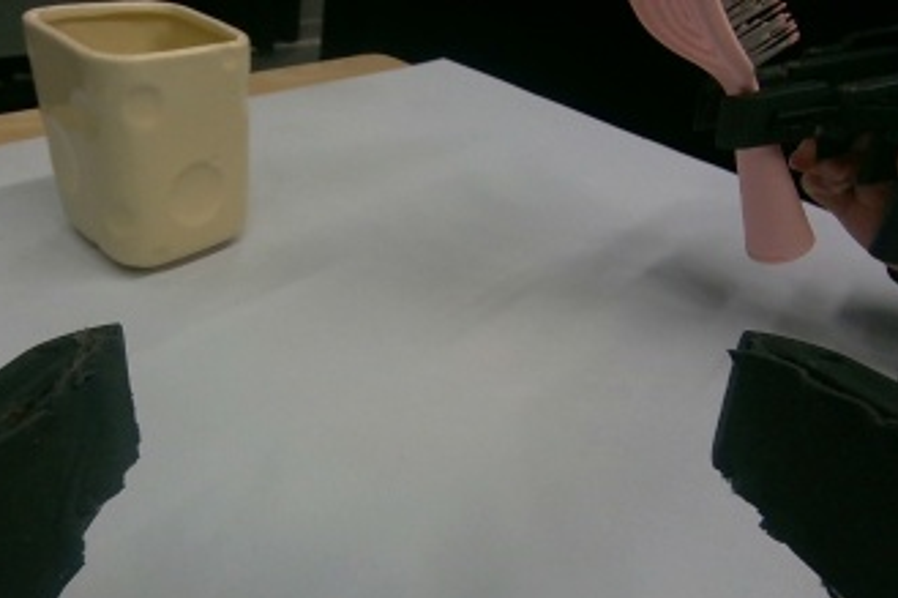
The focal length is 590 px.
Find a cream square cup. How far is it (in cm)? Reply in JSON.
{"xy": [140, 64], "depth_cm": 24.3}
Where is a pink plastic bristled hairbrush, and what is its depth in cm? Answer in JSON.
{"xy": [700, 28], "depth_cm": 24.2}
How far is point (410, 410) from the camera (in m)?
0.264
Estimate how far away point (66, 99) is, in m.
0.263
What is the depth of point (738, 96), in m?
0.256
